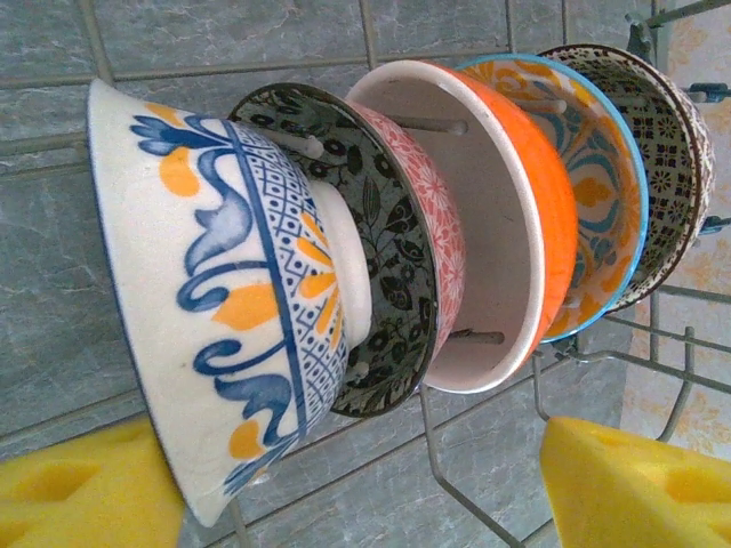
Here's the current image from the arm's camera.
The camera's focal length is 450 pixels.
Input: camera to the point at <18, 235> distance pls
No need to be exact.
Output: I'd say 0.18 metres.
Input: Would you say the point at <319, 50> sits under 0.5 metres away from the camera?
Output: yes
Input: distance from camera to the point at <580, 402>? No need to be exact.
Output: Looks like 0.38 metres.
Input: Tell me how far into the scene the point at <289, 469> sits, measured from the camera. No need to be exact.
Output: It's about 0.25 metres away.
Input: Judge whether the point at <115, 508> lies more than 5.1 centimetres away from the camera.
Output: yes
